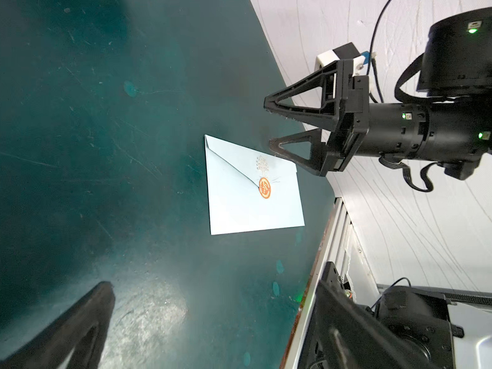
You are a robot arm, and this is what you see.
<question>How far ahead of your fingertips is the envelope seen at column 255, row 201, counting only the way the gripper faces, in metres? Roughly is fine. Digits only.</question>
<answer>0.18</answer>
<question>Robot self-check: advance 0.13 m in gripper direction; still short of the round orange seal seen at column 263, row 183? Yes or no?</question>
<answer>yes</answer>
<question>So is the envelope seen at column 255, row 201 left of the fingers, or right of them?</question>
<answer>right</answer>
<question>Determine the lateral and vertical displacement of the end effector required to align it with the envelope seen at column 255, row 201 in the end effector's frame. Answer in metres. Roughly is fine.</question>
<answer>right: 0.05 and down: 0.07</answer>
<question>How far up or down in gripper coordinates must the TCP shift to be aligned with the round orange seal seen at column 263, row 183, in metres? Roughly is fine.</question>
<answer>down: 0.06</answer>
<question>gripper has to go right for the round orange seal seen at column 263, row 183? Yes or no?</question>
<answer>yes</answer>
